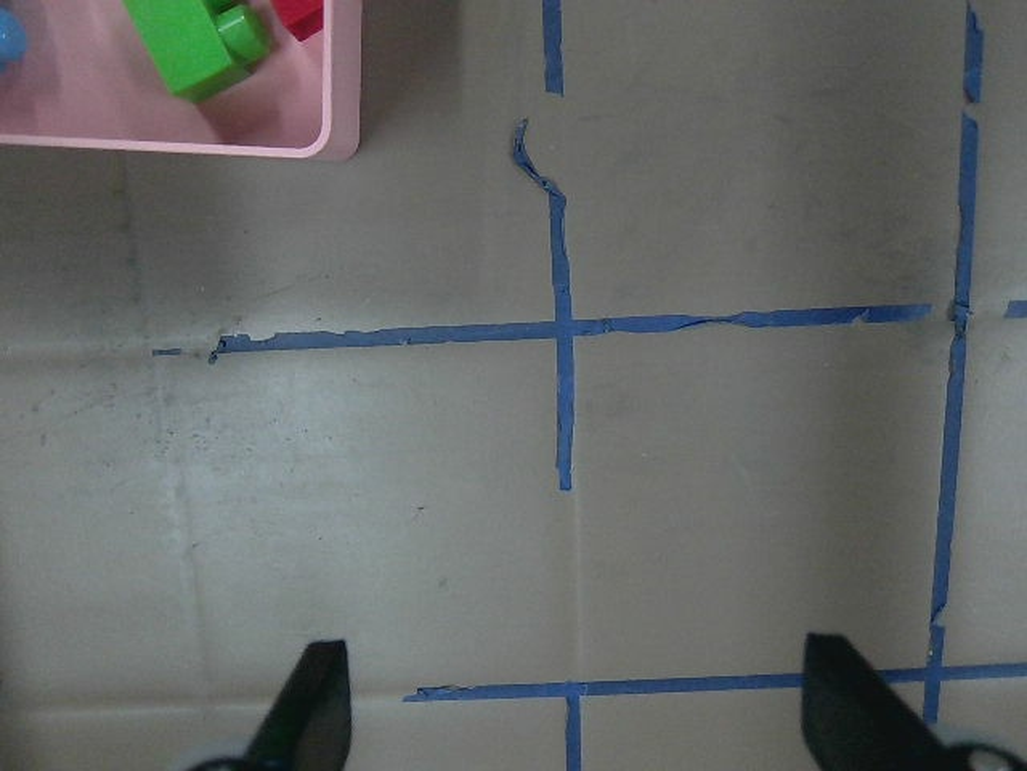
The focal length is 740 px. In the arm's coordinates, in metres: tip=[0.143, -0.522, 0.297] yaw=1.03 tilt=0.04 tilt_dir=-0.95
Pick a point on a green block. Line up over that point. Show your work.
Green block: pixel (201, 40)
Where the gripper would land: (545, 418)
Offset right in the picture: about -0.176 m
Offset up in the picture: about 0.210 m
Picture right, in the arm's axes = (cos(yaw), sin(yaw)) = (cos(1.03), sin(1.03)) = (0.515, 0.857)
Picture up, in the arm's axes = (-sin(yaw), cos(yaw)) = (-0.857, 0.515)
Move = offset right * picture right + offset up * picture up = -0.176 * (0.515, 0.857) + 0.210 * (-0.857, 0.515) = (-0.271, -0.043) m
Target = tip + move = (0.143, -0.522) + (-0.271, -0.043) = (-0.128, -0.565) m
Distance to move = sqrt((-0.271)^2 + (-0.043)^2) = 0.274 m
Lined up before moving (within 0.02 m)? 0.274 >= 0.02, so no
